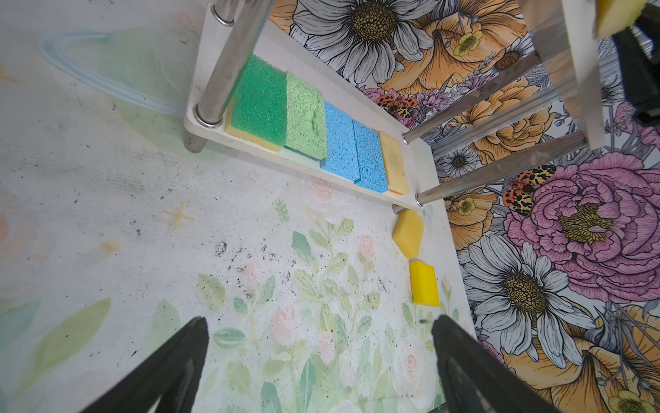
**Along the viewing direction, how far away is point (342, 140)?**
38.9 centimeters.

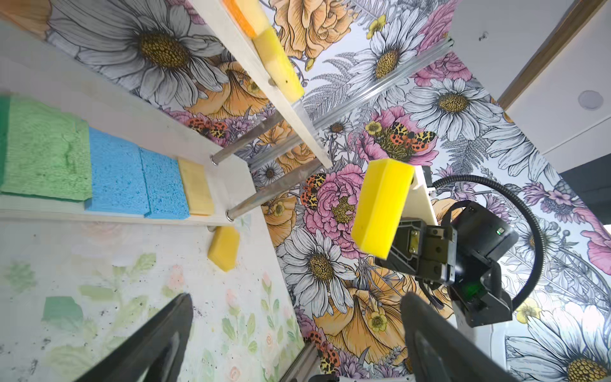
**Along the viewing direction, how far away is point (108, 162)?**
31.3 centimeters.

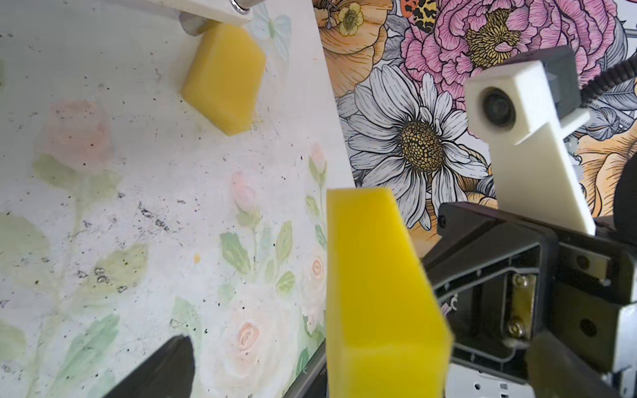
**Along the viewing direction, how far away is point (261, 197)?**
41.7 centimeters.

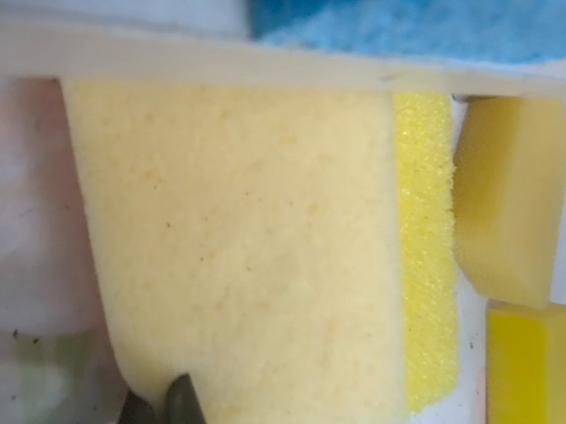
**Along the viewing direction, how far away is point (172, 409)?**
8.0 centimeters.

